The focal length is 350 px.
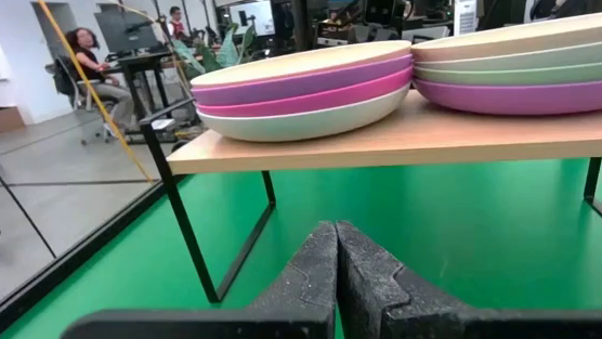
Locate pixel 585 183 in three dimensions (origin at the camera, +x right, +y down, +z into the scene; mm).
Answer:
(333, 16, 403)

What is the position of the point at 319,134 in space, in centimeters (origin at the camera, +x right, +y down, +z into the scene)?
(1.5, -2.7, 27.3)

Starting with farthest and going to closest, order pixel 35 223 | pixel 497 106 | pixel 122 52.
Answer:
pixel 122 52
pixel 35 223
pixel 497 106

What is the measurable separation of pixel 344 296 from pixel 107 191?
2860mm

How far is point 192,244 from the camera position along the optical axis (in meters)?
0.32

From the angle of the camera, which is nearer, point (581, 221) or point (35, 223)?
point (581, 221)

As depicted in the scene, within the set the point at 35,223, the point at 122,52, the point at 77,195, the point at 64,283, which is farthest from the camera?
the point at 122,52

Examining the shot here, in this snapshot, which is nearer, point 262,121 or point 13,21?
point 262,121

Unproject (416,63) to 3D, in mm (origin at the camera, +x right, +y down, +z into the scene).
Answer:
(98, -90, 299)

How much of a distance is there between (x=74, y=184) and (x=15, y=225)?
0.54 metres

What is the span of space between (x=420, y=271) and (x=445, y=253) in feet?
0.13

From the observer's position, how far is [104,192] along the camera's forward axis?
2549 millimetres

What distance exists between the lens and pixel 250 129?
27.0 centimetres

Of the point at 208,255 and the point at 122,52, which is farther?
the point at 122,52

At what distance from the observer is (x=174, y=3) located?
155.93 inches

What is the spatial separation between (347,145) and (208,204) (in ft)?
1.12

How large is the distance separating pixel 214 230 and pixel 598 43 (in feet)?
1.39

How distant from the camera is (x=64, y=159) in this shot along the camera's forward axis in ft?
11.39

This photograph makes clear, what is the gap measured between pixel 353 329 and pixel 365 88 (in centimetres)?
20.8

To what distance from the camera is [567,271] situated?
12.08 inches

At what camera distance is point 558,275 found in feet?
1.00

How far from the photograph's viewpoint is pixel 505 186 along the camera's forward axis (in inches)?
18.21

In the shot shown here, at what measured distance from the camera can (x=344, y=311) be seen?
0.285 feet
